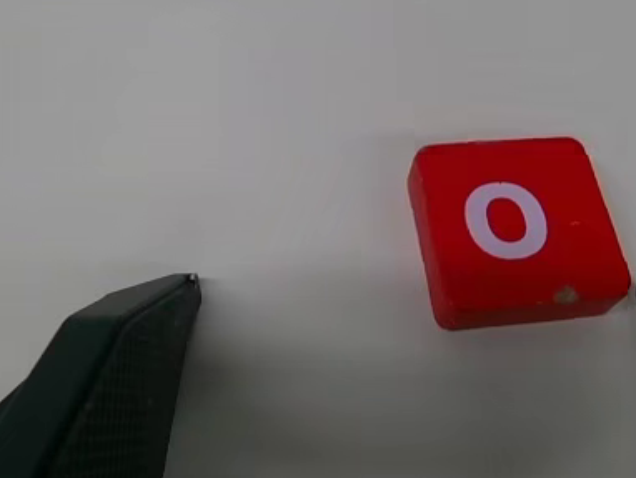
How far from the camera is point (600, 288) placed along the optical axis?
96 mm

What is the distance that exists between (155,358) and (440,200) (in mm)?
47

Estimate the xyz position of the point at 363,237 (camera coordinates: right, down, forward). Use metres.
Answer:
(0.008, 0.000, 0.110)

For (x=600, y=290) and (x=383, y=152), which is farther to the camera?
(x=383, y=152)

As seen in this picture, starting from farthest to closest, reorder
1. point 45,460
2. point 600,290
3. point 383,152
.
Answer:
point 383,152 > point 600,290 > point 45,460

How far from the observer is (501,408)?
3.89 inches

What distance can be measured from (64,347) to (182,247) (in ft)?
0.122

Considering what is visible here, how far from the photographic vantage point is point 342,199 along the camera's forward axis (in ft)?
0.371

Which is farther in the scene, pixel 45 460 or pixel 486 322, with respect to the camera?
pixel 486 322

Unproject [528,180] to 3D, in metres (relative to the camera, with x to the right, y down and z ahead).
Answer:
(0.034, -0.009, 0.102)

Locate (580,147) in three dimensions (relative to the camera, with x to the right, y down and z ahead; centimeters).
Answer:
(4.2, -1.5, 10.3)

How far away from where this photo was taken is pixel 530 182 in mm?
102

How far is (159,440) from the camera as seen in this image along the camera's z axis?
0.083m

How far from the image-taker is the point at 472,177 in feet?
0.335

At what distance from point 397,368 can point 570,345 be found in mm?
29

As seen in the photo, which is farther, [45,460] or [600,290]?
[600,290]

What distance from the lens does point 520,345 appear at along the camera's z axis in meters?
0.104

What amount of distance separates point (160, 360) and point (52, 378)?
0.74 inches

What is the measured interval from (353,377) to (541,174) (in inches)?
1.73

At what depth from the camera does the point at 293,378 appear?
0.323 feet

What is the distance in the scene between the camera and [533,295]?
0.094 metres

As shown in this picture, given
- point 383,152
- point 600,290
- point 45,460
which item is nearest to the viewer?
point 45,460
